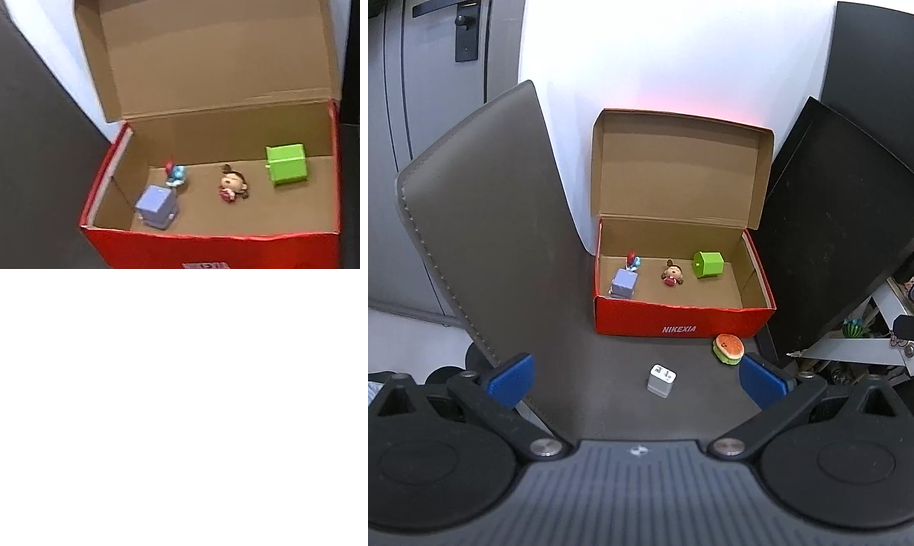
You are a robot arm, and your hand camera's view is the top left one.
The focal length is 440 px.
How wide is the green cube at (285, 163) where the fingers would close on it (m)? 0.056
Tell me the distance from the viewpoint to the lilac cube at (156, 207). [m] 0.585
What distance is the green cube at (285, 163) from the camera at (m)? 0.588
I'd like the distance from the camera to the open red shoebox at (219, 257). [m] 0.491
